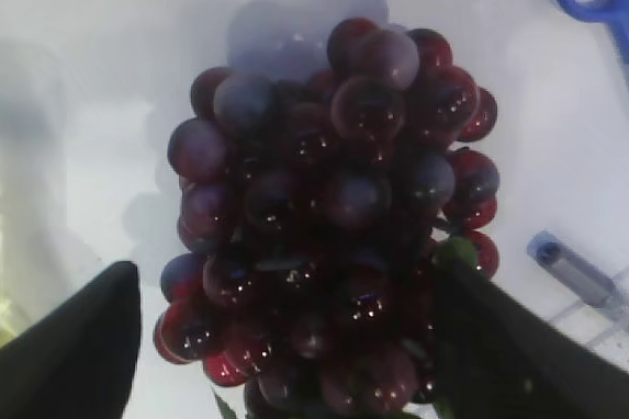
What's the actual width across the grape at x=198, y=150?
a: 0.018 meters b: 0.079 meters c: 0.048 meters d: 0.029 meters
a

